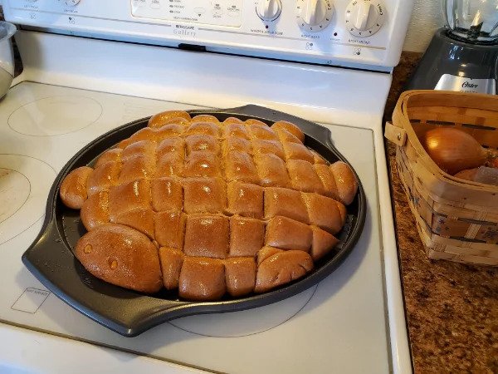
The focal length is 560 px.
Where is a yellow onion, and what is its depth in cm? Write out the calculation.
Pixel: (453, 150)
Edges: (422, 137), (485, 160)
Size in the image = sqrt((485 - 422)^2 + (160 - 137)^2) = 67 px
Real size ≈ 8.4 cm
Distance = focal length * real size / size in the image = 560 * 8.4 / 67 = 70.2 cm
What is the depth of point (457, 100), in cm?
75.5
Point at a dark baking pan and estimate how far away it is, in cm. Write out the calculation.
Pixel: (164, 302)
Edges: (35, 275), (363, 195)
Size in the image = sqrt((363 - 35)^2 + (275 - 195)^2) = 338 px
Real size ≈ 36.7 cm
Distance = focal length * real size / size in the image = 560 * 36.7 / 338 = 60.8 cm
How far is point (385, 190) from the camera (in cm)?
77.7
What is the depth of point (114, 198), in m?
0.669
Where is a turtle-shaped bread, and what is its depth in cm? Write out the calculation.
Pixel: (209, 208)
Edges: (67, 205), (353, 195)
Size in the image = sqrt((353 - 67)^2 + (205 - 195)^2) = 286 px
Real size ≈ 33.5 cm
Distance = focal length * real size / size in the image = 560 * 33.5 / 286 = 65.6 cm
